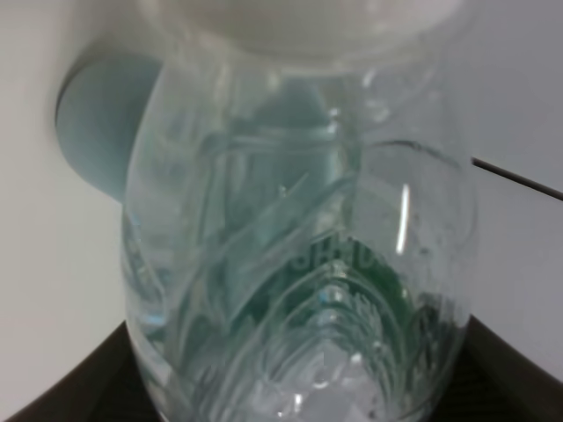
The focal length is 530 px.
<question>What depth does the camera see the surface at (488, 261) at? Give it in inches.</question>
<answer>Approximately 13.9 in</answer>
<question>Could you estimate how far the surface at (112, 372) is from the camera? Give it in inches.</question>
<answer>Approximately 3.9 in</answer>
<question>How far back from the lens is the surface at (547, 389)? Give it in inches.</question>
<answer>Approximately 3.3 in</answer>
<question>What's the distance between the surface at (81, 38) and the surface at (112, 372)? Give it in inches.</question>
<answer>Approximately 6.4 in</answer>
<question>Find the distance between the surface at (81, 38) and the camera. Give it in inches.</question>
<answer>Approximately 8.6 in</answer>
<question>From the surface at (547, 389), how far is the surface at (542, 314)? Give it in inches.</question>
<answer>Approximately 12.0 in</answer>
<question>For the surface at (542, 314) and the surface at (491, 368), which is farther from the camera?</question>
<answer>The surface at (542, 314)</answer>
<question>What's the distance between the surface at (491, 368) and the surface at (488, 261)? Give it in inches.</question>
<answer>Approximately 10.6 in</answer>
